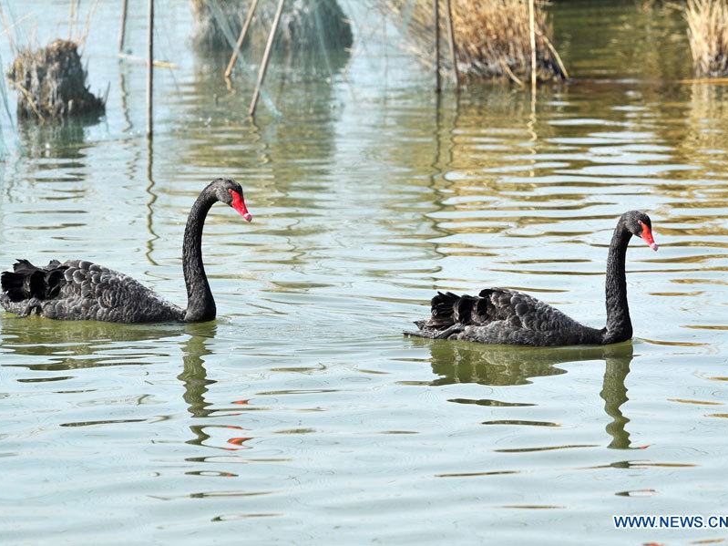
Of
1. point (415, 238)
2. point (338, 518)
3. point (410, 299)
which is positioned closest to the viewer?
point (338, 518)

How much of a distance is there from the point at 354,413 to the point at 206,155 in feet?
27.3

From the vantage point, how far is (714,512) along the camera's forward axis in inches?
220

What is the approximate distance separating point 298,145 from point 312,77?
583 cm

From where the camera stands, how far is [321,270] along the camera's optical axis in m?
9.83

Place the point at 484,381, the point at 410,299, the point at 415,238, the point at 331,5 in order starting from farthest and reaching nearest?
the point at 331,5, the point at 415,238, the point at 410,299, the point at 484,381

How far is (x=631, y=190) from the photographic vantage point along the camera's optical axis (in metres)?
13.0

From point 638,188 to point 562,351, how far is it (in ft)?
17.6

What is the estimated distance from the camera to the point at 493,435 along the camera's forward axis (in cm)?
646

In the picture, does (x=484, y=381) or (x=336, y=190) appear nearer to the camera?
(x=484, y=381)

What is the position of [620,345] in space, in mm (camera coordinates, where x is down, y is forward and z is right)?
(415, 8191, 1476)

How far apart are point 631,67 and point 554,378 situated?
47.3 ft

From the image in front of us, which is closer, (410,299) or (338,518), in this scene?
(338,518)

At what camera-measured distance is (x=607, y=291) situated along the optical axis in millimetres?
8065

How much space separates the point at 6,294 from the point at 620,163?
746cm

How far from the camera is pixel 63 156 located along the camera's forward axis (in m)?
14.8

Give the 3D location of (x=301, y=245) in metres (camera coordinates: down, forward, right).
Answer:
(-0.21, 10.66, -0.47)

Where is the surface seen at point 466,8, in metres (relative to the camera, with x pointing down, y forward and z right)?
(-3.62, 19.44, 1.40)

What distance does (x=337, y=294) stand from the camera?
911 centimetres

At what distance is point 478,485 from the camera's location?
5819mm

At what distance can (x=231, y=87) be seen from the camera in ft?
65.6

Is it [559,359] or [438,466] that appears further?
[559,359]

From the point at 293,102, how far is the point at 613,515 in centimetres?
1325
